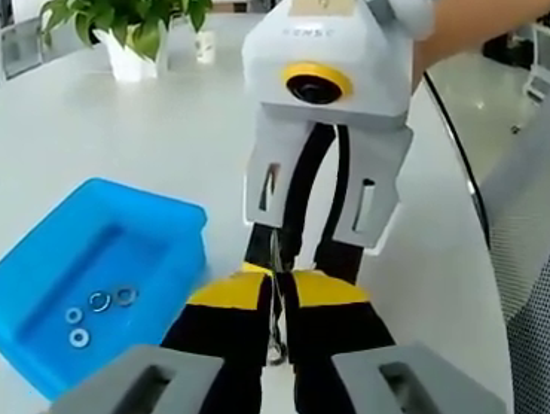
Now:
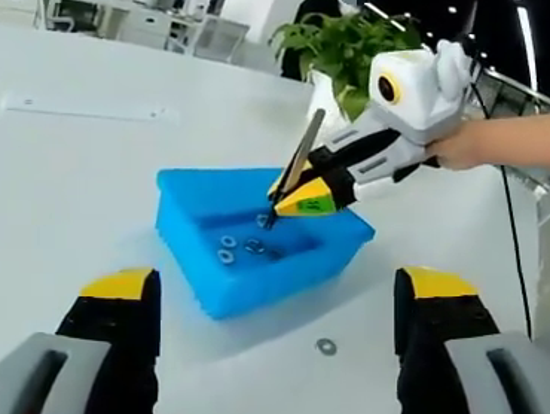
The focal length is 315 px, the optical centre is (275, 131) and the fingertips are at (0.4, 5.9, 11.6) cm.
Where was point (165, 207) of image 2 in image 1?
out of view
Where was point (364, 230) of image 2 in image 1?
[195, 213]
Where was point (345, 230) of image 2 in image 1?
[179, 223]
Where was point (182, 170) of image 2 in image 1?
out of view
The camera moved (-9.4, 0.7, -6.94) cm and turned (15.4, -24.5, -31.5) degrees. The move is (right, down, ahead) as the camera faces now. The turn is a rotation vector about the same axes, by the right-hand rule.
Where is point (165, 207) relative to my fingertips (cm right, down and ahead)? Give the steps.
In image 1: out of view, so can't triangulate
Estimated depth ~ 22.5 cm
Right of the camera ~ -8.4 cm
Down from the camera ~ 5.8 cm
From the fingertips = (right, down, depth) - fingertips = (-8.4, 5.8, 22.5) - (0.4, 5.9, 11.6) = (-8.8, -0.1, 10.9) cm
Between the fingers? no
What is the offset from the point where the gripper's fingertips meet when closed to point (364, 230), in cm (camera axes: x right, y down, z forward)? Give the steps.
In image 1: (195, 213)
Lens distortion: too large to triangulate
Estimated depth ~ 28.0 cm
Right of the camera ~ 8.5 cm
Down from the camera ~ 9.3 cm
From the fingertips = (right, down, depth) - fingertips = (8.5, 9.3, 28.0) - (0.4, 5.9, 11.6) = (8.1, 3.4, 16.4) cm
Between the fingers? no
